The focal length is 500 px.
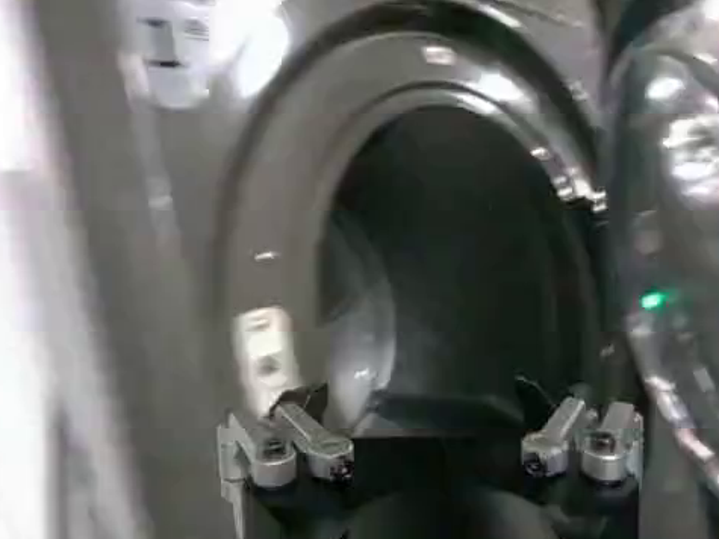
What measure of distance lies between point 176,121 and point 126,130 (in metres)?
0.034

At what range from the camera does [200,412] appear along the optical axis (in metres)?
0.352

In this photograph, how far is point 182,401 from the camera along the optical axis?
0.352 meters

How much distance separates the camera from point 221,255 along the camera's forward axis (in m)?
0.370

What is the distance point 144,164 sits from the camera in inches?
14.26

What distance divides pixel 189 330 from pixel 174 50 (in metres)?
0.196

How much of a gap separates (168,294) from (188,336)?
32 mm

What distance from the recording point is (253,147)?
15.14 inches

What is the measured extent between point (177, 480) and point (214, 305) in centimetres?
12.0

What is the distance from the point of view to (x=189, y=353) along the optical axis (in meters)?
0.357

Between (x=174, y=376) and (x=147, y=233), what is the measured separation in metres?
0.100

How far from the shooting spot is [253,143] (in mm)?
384

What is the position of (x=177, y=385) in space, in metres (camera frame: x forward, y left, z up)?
(0.353, 0.124, -0.080)

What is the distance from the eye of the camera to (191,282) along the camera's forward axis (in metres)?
0.361

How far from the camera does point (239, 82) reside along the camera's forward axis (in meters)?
0.378

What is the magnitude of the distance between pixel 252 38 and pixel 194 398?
10.39 inches

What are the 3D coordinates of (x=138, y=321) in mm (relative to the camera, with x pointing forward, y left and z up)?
(357, 151, -36)

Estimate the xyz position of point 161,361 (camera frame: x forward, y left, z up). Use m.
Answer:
(0.354, 0.135, -0.063)
